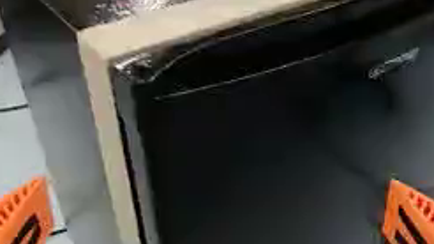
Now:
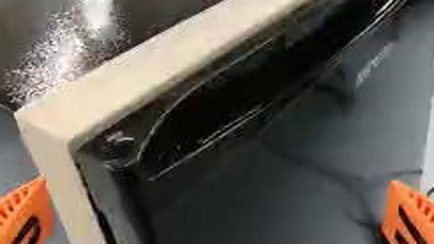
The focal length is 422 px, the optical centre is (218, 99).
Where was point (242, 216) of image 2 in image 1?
[233, 156]
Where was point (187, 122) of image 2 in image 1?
[199, 66]
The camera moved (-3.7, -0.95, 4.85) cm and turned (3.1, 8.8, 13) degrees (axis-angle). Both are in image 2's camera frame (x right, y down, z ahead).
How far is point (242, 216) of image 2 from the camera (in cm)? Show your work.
Same point in image 1: (233, 156)
Lens distortion: small
With the camera's turn undone = (233, 156) rotated by (-3.1, -8.8, -13) degrees = (184, 182)
Disparity in x = 184 − 242 = -58 px
Pixels from centre = 184 − 218 = -34 px
Depth = (focal length × move right − pixels from centre × move ahead) ÷ disparity = (422 × (-3.7) − (-34) × 4.85) ÷ (-58) = (-1561.4 − (-164.9)) ÷ (-58) = -1396.5 ÷ (-58) = 24.1 cm
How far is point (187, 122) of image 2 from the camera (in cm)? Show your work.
Same point in image 1: (199, 66)
Lens distortion: small
With the camera's turn undone = (199, 66) rotated by (-3.1, -8.8, -13) degrees = (129, 101)
Disparity in x = 129 − 187 = -58 px
Pixels from centre = 129 − 218 = -89 px
Depth = (focal length × move right − pixels from centre × move ahead) ÷ disparity = (422 × (-3.7) − (-89) × 4.85) ÷ (-58) = (-1561.4 − (-431.65)) ÷ (-58) = -1129.75 ÷ (-58) = 19.5 cm
